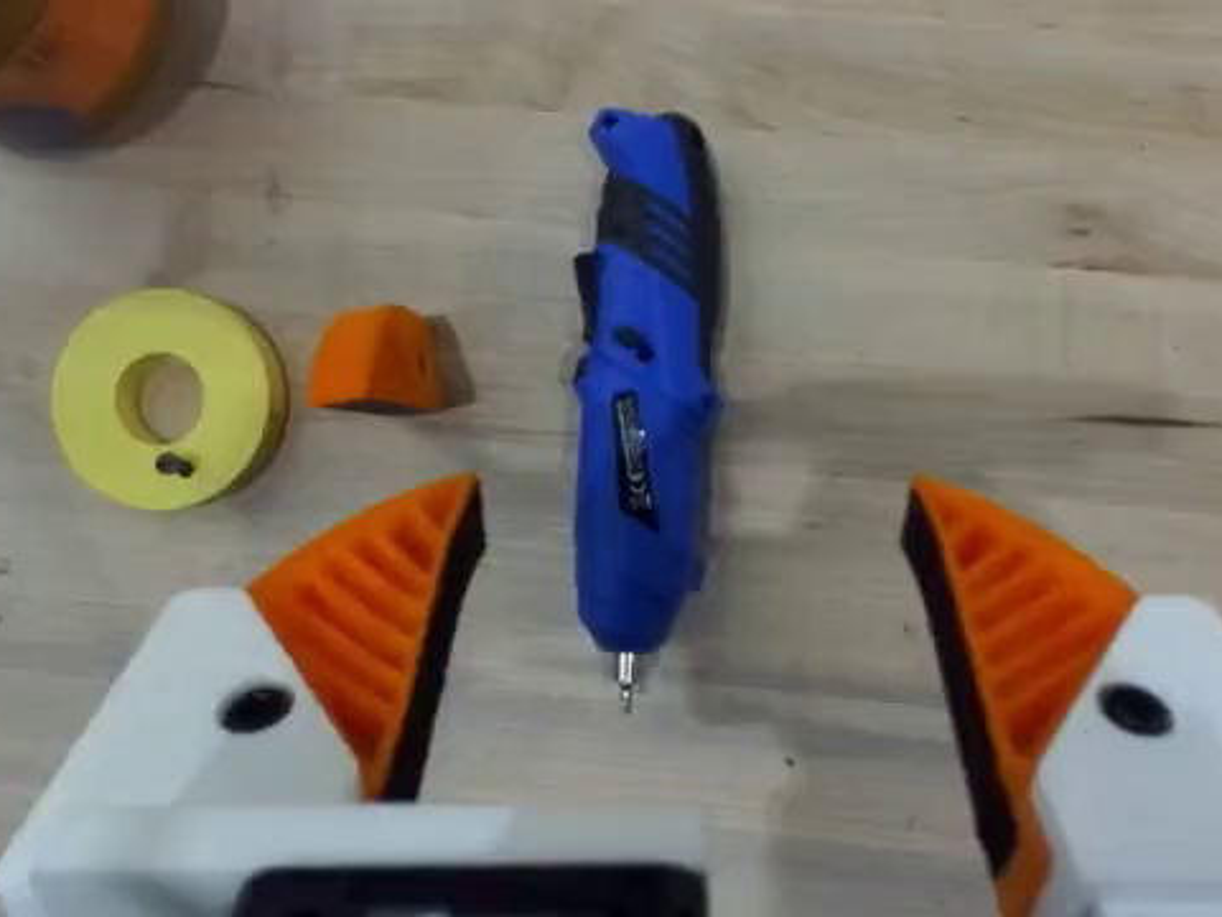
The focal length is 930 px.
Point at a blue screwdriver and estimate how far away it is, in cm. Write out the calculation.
Pixel: (650, 268)
Edges: (649, 115), (649, 661)
Apparent size = 661 - 115 = 546 px
True size ≈ 20.5 cm
Depth = focal length · true size / apparent size = 930 · 20.5 / 546 = 34.9 cm
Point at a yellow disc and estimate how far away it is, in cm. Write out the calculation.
Pixel: (146, 472)
Edges: (54, 399), (286, 399)
Apparent size = 286 - 54 = 232 px
True size ≈ 9.2 cm
Depth = focal length · true size / apparent size = 930 · 9.2 / 232 = 36.9 cm
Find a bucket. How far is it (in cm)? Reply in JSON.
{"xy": [34, 64], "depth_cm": 32.6}
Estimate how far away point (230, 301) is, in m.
0.39
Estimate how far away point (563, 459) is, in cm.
38.3
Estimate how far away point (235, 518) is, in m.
0.39
